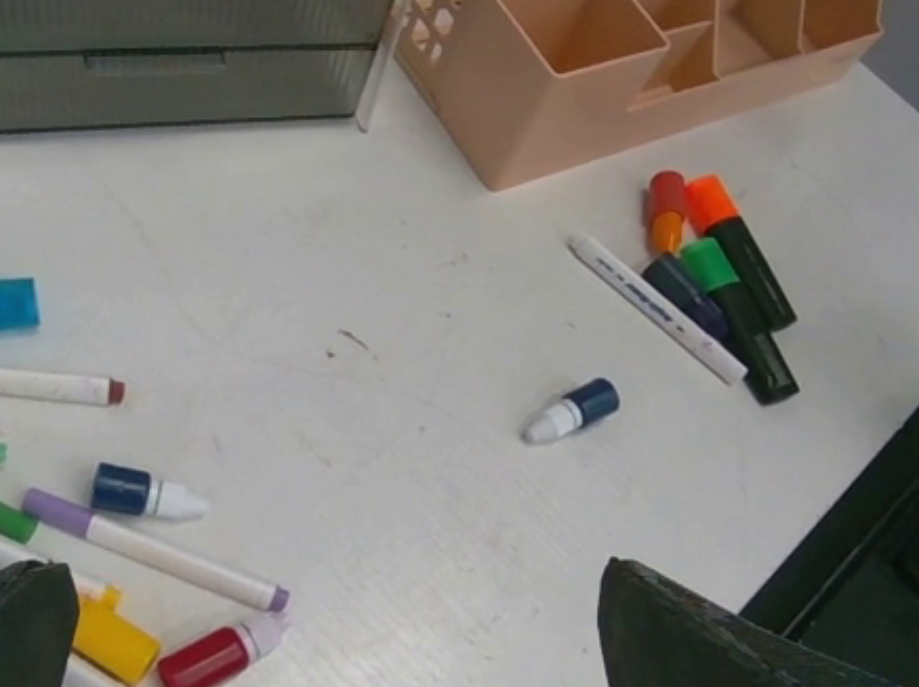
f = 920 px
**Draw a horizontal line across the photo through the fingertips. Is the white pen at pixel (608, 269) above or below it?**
above

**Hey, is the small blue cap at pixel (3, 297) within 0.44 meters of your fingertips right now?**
yep

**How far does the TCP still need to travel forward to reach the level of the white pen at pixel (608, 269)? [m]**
0.344 meters

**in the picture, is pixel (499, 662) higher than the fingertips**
nope

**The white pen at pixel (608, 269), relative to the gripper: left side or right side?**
right

